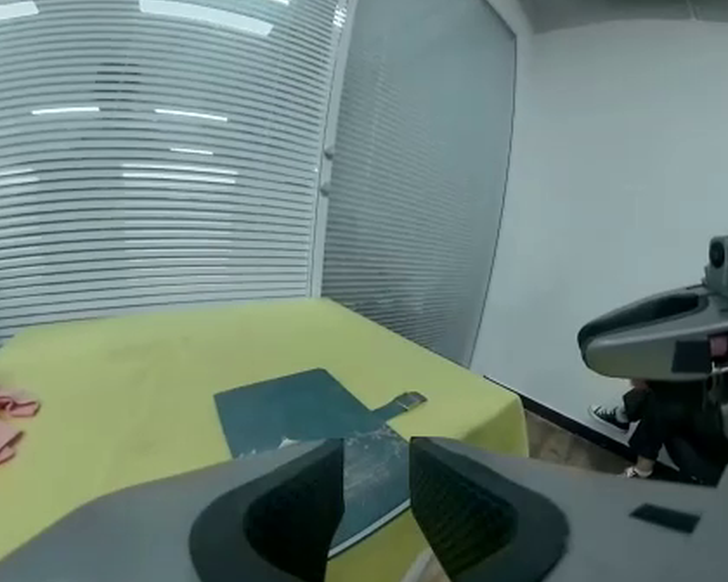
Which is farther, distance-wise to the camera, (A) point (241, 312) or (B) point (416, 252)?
(B) point (416, 252)

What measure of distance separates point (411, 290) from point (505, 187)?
877mm

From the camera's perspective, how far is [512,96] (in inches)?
47.00

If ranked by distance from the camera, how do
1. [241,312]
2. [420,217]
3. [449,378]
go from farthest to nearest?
[420,217] > [241,312] > [449,378]

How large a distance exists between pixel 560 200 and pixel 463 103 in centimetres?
69.0

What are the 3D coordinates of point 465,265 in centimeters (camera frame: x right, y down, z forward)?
(50.3, -13.0, 124.5)

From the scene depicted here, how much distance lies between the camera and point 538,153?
46.16 inches

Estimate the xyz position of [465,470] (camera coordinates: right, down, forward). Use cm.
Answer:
(3.1, 5.4, 6.5)

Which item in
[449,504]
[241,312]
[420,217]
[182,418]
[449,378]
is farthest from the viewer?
[420,217]

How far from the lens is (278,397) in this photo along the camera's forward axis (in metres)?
0.27

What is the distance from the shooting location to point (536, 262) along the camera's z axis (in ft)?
4.06

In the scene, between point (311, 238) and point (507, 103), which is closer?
point (311, 238)

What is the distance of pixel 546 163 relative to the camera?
1.15 m

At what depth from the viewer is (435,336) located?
1.24 m

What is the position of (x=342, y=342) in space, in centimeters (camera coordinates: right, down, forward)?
(-4.0, 9.3, 46.9)

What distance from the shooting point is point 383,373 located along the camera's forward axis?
14.50 inches

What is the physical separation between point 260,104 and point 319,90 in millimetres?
178

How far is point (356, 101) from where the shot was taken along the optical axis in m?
0.72

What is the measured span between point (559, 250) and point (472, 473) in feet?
4.88

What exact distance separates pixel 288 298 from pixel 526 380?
4.552ft

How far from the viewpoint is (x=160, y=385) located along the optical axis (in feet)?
0.88

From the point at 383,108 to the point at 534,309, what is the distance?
47.72 inches

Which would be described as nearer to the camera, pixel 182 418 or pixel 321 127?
pixel 182 418
